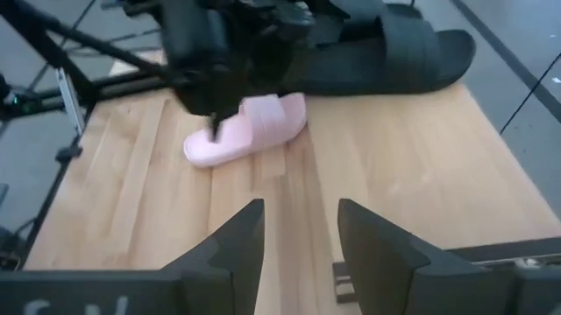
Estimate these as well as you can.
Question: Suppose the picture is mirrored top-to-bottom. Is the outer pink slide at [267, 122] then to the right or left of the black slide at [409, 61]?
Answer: Left

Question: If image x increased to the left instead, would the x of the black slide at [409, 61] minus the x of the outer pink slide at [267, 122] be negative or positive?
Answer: Negative

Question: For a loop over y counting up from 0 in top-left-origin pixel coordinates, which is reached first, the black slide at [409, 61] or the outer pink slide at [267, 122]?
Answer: The black slide

